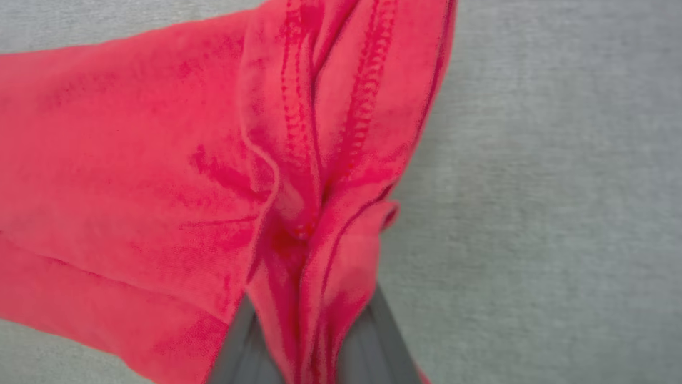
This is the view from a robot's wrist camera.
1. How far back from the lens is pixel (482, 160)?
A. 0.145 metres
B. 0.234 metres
A. 0.145 metres
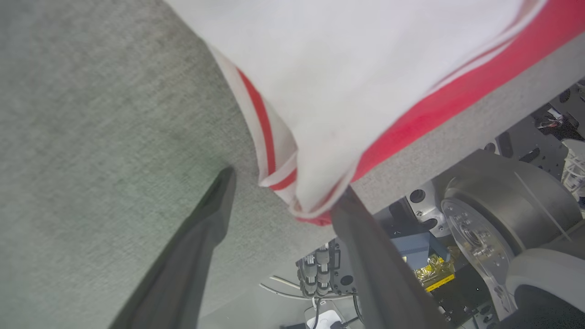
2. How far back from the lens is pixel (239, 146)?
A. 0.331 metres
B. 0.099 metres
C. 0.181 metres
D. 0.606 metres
B. 0.099 metres
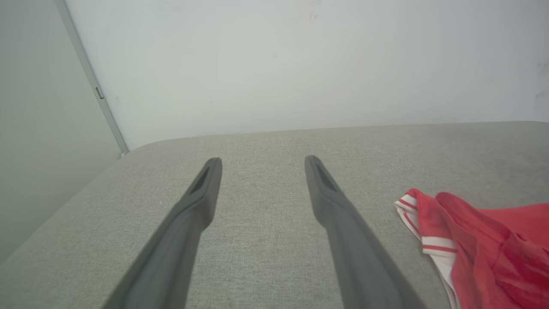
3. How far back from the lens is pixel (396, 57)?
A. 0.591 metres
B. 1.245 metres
A. 0.591 metres
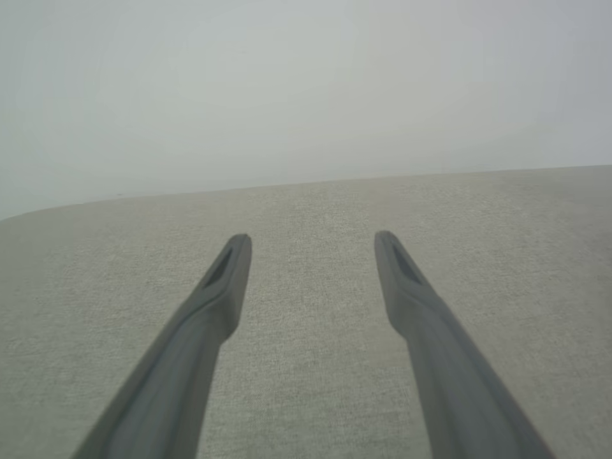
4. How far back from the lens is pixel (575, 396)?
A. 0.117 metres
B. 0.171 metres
B. 0.171 metres
